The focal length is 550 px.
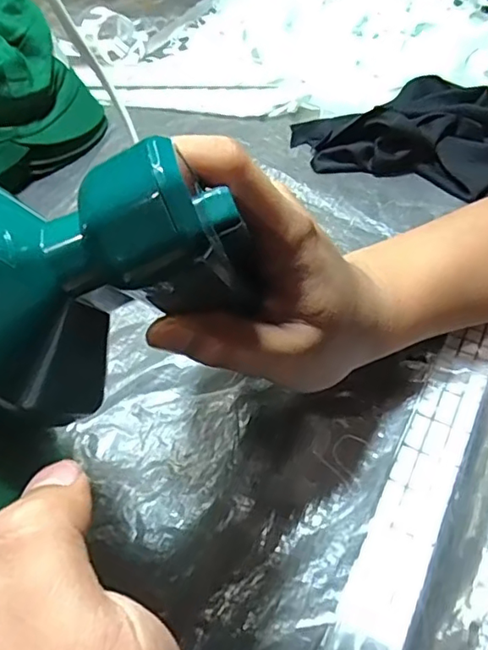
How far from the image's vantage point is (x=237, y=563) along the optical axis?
25.5 cm

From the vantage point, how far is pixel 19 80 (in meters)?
0.427

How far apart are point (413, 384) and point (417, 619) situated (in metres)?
0.110

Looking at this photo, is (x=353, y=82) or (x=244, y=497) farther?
(x=353, y=82)

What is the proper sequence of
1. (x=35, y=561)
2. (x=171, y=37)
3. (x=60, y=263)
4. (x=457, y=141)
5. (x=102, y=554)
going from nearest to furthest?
1. (x=35, y=561)
2. (x=60, y=263)
3. (x=102, y=554)
4. (x=457, y=141)
5. (x=171, y=37)

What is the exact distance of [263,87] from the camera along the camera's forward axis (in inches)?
21.12

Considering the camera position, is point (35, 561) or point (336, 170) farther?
point (336, 170)

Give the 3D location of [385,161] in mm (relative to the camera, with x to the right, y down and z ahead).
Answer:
(115, -133, 427)

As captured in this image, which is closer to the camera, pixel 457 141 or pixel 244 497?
pixel 244 497

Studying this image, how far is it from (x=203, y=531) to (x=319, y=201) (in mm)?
251

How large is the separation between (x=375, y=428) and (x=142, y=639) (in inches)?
7.11

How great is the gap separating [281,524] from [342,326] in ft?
0.314

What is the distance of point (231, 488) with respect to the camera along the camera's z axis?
0.277 meters

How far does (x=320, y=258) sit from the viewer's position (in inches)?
8.60

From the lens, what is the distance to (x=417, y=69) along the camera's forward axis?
0.507 m

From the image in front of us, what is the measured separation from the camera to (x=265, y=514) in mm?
268

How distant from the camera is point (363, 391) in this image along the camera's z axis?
0.301 m

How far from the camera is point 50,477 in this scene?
15.2 centimetres

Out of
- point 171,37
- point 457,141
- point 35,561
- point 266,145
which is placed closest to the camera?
point 35,561

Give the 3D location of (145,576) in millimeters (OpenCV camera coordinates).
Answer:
(-40, 103, 252)

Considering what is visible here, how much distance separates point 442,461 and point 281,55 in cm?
44.4

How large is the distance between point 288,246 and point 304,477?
126 mm

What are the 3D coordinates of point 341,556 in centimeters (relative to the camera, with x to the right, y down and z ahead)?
(4.2, 9.6, 24.7)
